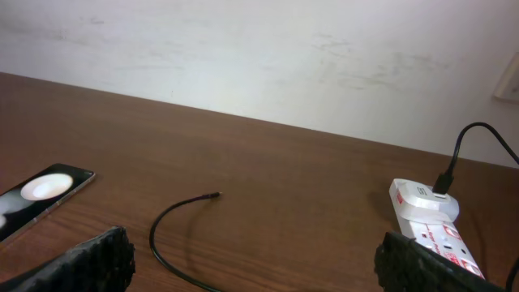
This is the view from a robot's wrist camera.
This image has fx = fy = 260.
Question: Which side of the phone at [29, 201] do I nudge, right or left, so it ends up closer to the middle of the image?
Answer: left

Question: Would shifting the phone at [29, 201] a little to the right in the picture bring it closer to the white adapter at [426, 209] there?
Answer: yes

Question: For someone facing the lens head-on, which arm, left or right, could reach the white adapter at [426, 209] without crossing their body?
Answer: left

